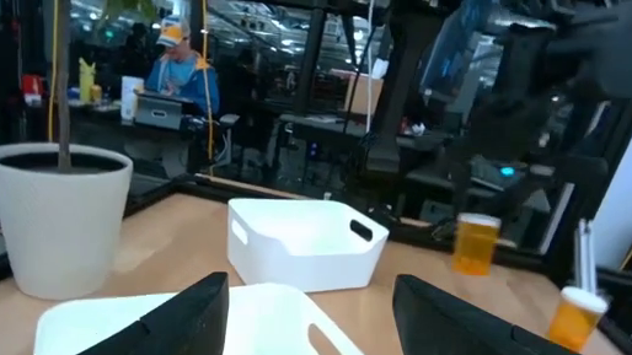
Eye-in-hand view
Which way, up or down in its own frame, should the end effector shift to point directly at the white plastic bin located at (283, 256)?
Down.
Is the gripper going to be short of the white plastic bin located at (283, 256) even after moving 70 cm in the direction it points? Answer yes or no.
No.
